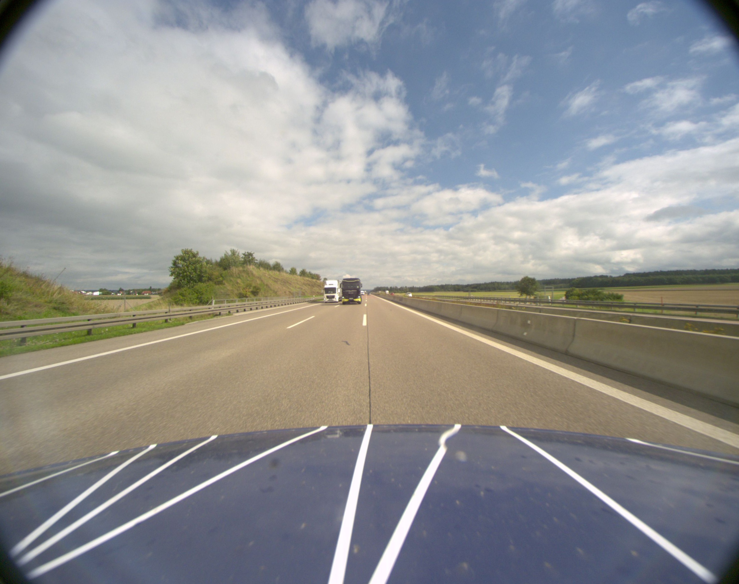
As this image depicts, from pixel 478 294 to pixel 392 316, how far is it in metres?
44.7

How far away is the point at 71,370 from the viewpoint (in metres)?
6.33

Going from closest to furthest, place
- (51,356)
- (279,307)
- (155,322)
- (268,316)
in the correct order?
(51,356) < (155,322) < (268,316) < (279,307)

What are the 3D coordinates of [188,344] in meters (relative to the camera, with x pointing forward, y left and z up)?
(9.34, 6.57, -1.77)

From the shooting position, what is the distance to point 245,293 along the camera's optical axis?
150ft

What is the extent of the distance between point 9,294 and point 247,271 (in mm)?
42170

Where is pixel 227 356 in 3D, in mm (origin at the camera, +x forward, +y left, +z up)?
(7294, 4024, -1719)

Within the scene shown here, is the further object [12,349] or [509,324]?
[12,349]

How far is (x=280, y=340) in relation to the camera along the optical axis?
9493mm

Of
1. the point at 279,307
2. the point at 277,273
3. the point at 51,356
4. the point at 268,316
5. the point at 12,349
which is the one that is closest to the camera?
the point at 51,356

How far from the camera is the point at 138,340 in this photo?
413 inches

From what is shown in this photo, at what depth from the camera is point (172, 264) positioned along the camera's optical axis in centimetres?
4432

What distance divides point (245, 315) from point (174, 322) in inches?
209

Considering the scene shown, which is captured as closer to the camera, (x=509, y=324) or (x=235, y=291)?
(x=509, y=324)

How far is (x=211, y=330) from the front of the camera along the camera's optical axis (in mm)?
13087

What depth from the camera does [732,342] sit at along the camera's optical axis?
4903 mm

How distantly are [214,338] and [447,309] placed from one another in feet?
38.2

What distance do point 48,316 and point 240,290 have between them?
36.1 meters

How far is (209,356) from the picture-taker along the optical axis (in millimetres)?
7420

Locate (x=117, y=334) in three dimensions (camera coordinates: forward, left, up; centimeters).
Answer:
(1144, 1116, -172)

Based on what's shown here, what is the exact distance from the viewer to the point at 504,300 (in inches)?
1697

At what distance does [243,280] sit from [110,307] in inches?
1372
